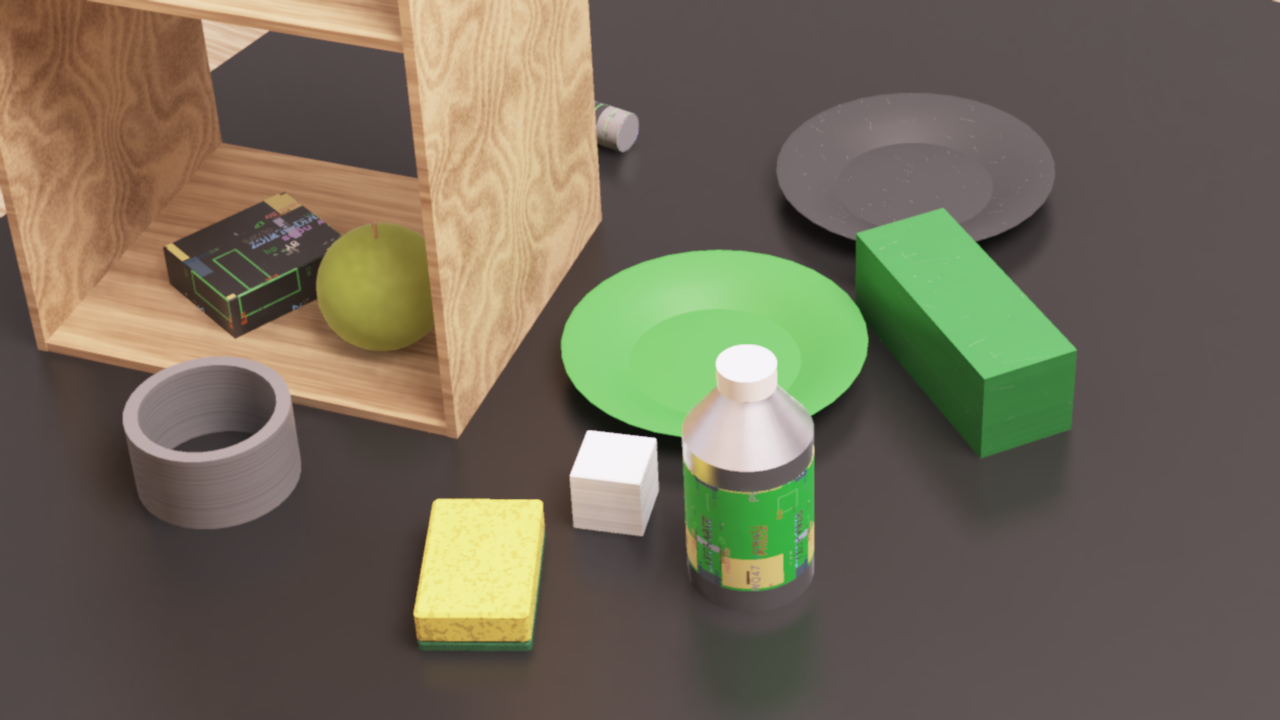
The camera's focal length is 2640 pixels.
Is the separation between the plate at <915, 164> and the camera under 0.8 m? Write 1 for yes and 0 for no.

0

Let me know the depth of the block at <965, 332>.

roughly 1.46 m

How far apart are the surface at <1260, 693> and the plate at <915, 164> in real space, point to point?

roughly 0.49 m

What's the z-distance of the surface at <1260, 693> from the camera?

roughly 1.31 m

Is the separation between the surface at <647, 368> and the camera under 2.7 m? Write 1 for yes and 0 for no.

1

